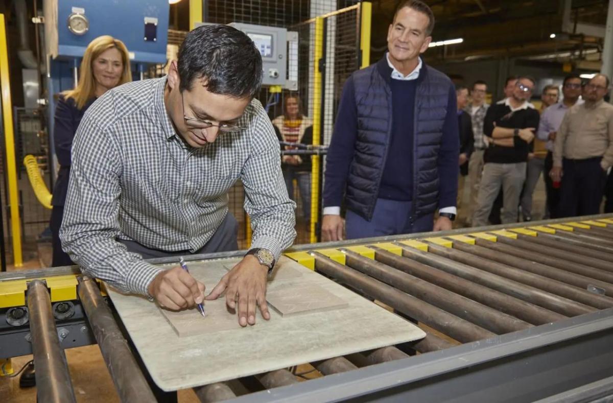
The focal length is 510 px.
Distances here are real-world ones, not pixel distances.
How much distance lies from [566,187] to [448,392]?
17.9 feet

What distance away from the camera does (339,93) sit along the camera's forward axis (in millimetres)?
5676

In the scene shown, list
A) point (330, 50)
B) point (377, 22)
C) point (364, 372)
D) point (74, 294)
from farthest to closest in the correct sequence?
1. point (377, 22)
2. point (330, 50)
3. point (74, 294)
4. point (364, 372)

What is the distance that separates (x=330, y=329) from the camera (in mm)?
1306

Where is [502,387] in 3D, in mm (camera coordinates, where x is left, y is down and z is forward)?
(-458, 433, 1197)

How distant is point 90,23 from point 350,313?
3.23 metres

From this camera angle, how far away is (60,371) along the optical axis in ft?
3.44

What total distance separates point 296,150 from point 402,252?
2.57 metres

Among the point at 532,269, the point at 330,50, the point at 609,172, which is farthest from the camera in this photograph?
the point at 609,172

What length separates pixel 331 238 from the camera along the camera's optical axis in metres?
3.00

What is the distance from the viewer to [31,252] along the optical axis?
5637 millimetres

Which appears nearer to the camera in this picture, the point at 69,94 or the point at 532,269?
the point at 532,269

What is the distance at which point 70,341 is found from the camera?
1.54m

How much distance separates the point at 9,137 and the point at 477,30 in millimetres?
12196

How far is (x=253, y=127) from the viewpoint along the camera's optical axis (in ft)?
6.06

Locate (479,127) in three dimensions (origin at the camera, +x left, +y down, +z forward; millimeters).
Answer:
(-2511, -1065, 7438)

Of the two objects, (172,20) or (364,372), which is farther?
(172,20)

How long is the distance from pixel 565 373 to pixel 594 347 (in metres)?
0.13

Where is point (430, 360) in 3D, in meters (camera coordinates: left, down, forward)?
(-0.26, 0.34, 1.09)

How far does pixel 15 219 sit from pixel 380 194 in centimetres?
371

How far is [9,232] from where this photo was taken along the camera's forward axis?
576cm

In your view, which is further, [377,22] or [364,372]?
[377,22]

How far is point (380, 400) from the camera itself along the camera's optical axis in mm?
1025
